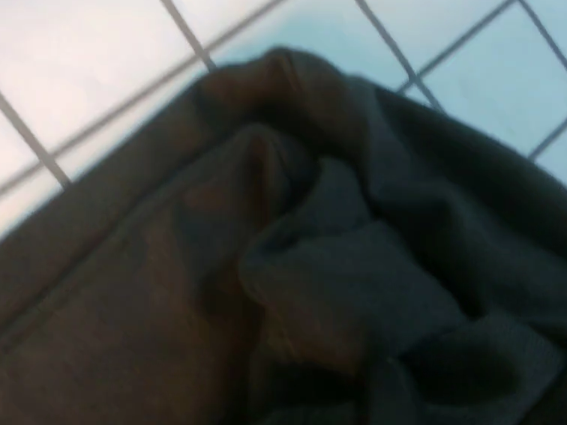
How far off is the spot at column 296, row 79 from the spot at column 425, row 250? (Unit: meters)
Looks like 0.050 meters.
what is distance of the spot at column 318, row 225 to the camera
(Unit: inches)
6.0 inches.
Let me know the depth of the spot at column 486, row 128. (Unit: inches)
Its depth is about 7.7 inches.
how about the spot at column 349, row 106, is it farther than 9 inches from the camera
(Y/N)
N.
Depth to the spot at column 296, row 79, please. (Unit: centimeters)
Somewhere near 16.1 centimeters.
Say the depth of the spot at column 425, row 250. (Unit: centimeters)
About 15.7 centimeters from the camera.
